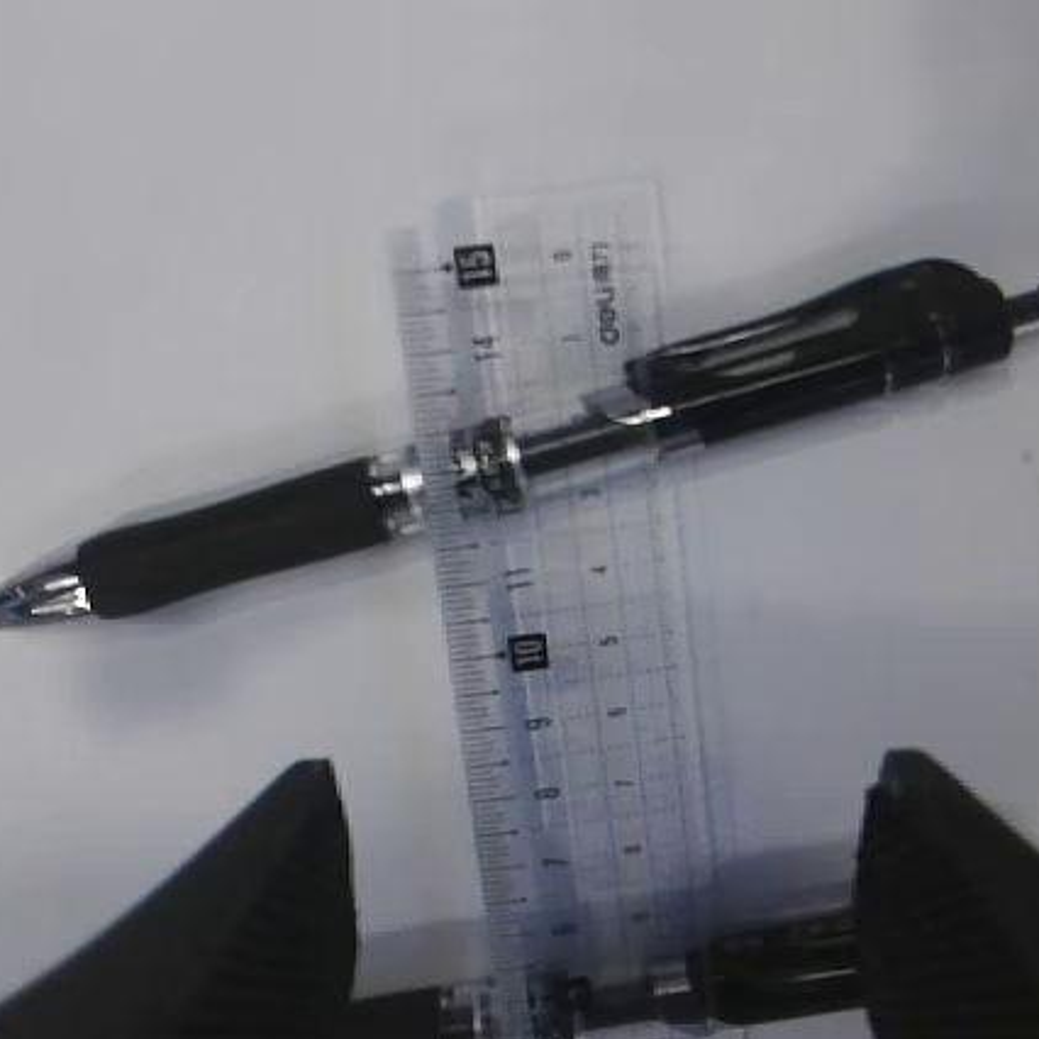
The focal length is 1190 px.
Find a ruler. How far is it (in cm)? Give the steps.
Position in the image: (528, 293)
Opposite edges: (454, 701), (692, 676)
Size in pixels = sqrt((692 - 454)^2 + (701 - 676)^2) = 239 px
Physical size: about 3.4 cm
Distance = focal length * physical size / size in pixels = 1190 * 3.4 / 239 = 16.9 cm
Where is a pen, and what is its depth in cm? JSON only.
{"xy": [918, 323], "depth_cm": 15.5}
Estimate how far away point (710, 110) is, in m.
0.157
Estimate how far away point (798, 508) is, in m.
0.168
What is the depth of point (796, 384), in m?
0.155
